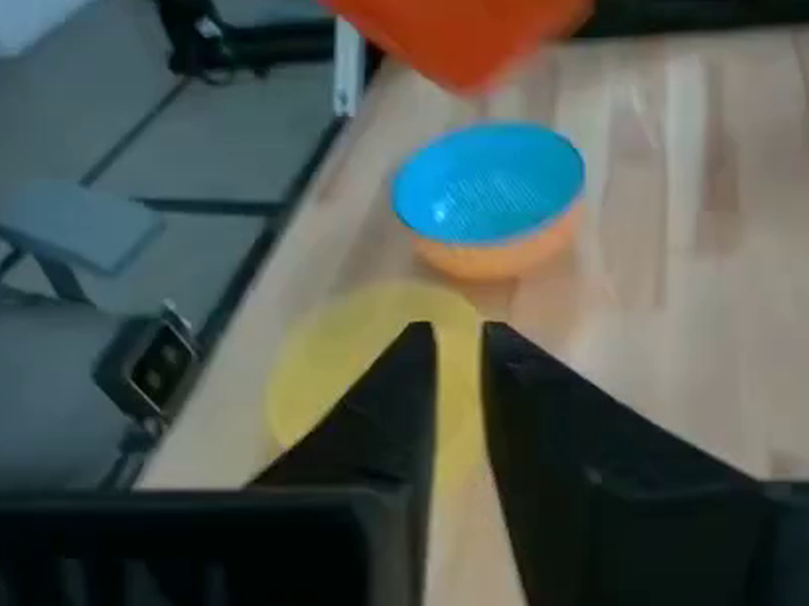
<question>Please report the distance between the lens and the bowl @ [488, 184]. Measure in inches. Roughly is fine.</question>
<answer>Around 18 inches.</answer>
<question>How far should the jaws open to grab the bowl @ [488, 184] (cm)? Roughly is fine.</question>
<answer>Around 11 centimetres.</answer>
